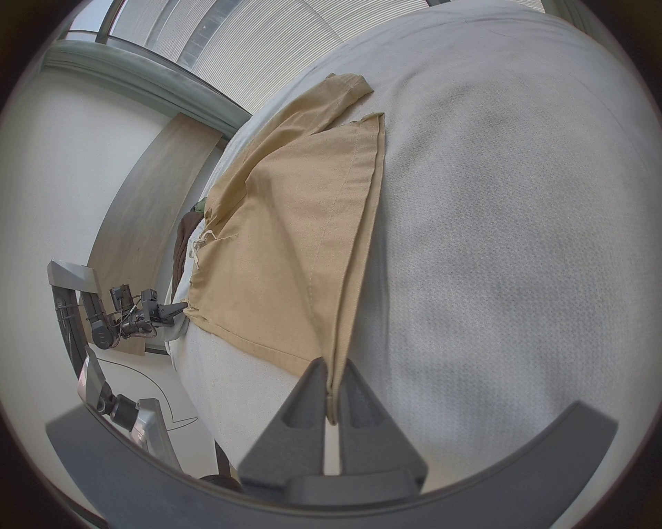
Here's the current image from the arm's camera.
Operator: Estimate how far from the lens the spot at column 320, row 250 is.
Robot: 4.4 inches
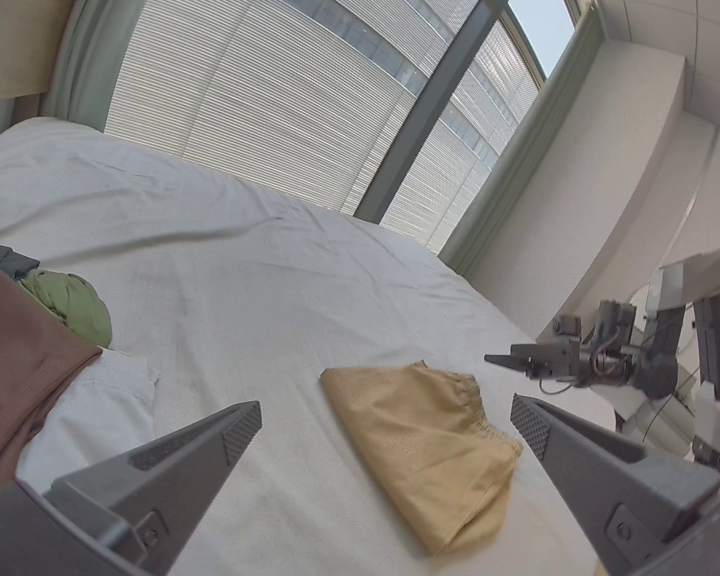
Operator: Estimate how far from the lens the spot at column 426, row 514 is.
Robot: 8.5 inches
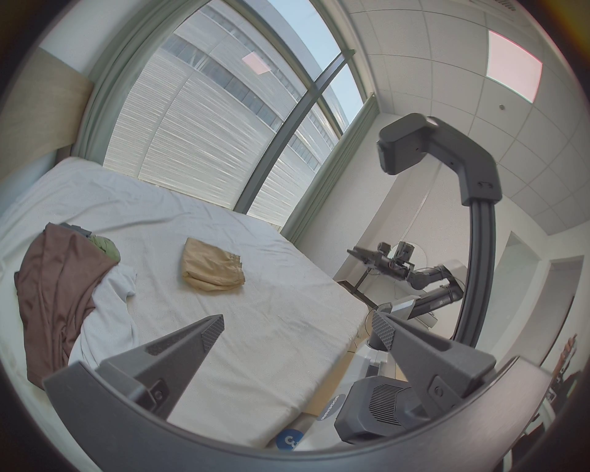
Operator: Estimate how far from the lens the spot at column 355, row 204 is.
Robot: 84.7 inches
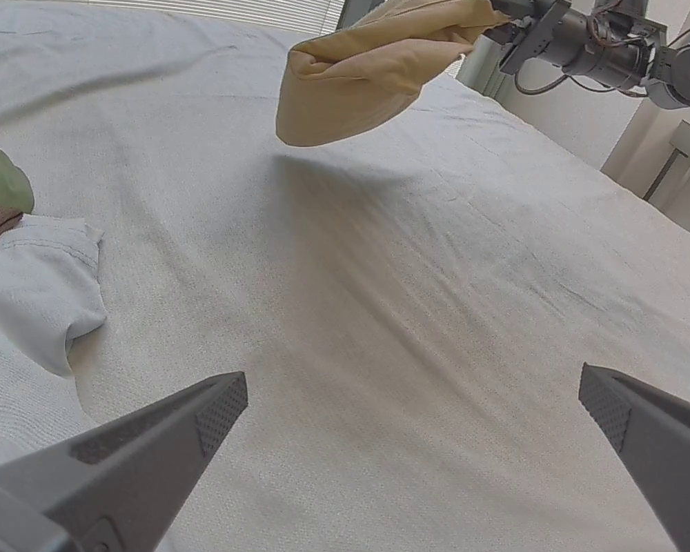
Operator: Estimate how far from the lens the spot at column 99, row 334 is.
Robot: 8.5 inches
